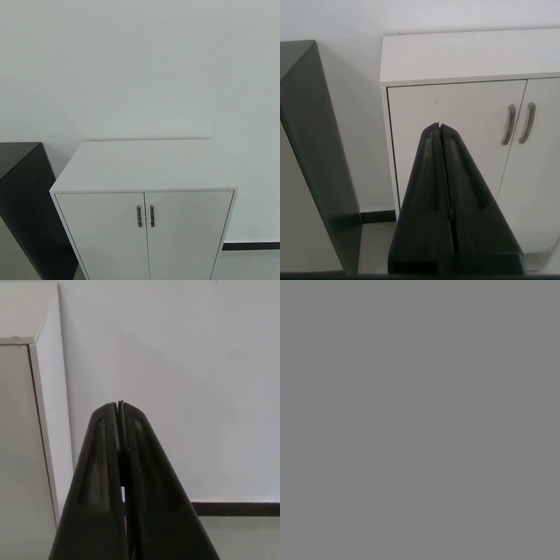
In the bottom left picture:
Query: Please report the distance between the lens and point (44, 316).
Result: 56.5cm
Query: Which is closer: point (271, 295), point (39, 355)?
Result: point (39, 355)
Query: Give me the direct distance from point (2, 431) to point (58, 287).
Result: 36.9cm
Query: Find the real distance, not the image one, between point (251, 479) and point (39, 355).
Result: 98.1cm
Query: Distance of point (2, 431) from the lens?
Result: 59.8cm
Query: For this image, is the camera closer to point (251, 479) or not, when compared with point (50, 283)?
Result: nope
